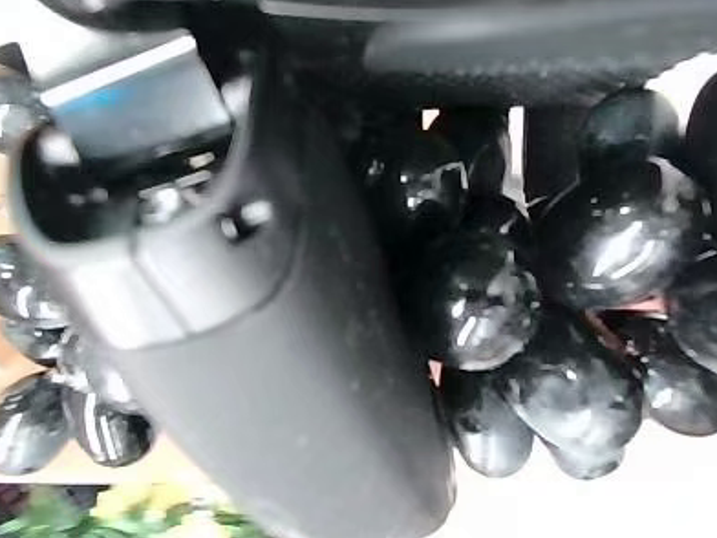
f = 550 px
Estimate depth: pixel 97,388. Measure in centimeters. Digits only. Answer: 10.1
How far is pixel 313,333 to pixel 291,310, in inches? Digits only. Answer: 0.2
